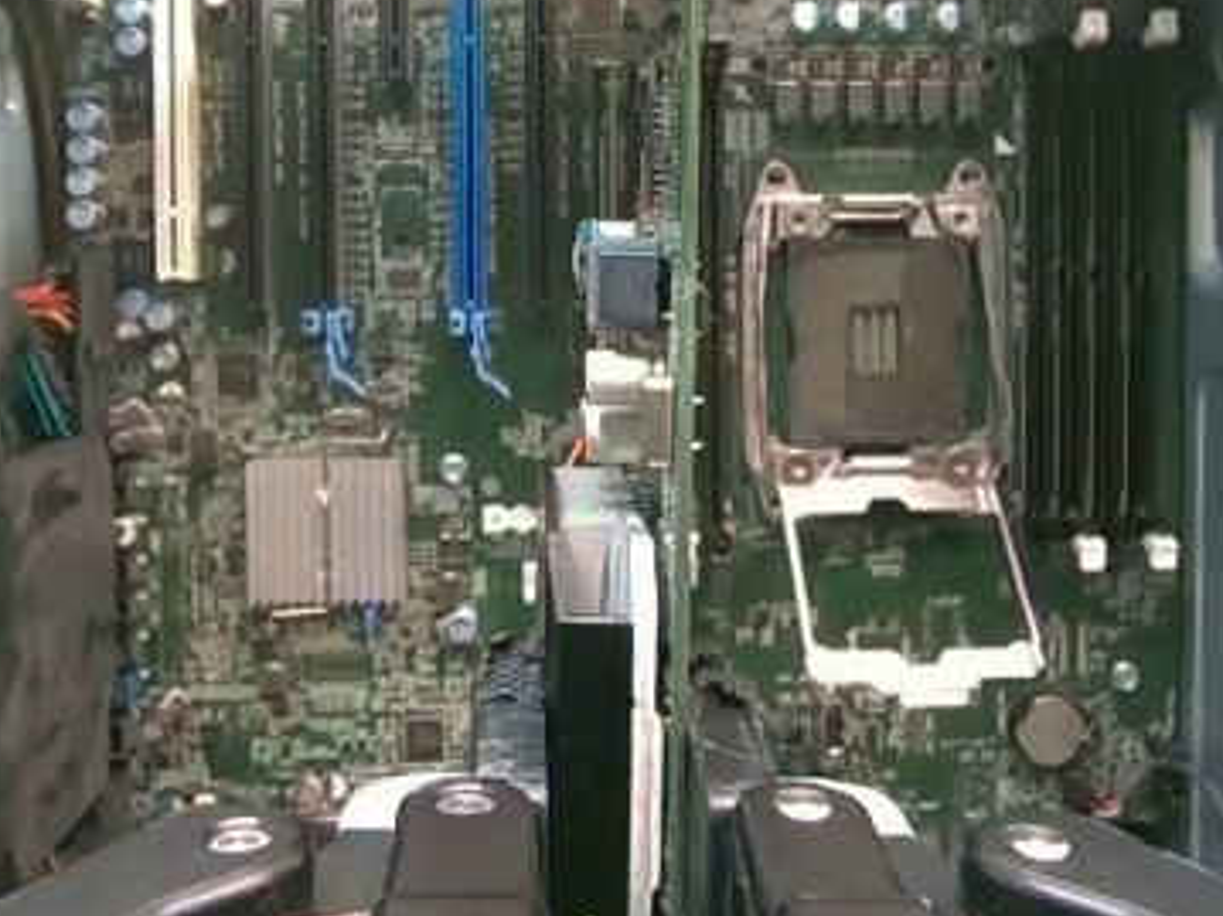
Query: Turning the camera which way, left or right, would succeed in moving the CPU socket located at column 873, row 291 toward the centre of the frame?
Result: Right
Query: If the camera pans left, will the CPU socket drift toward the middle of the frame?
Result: No
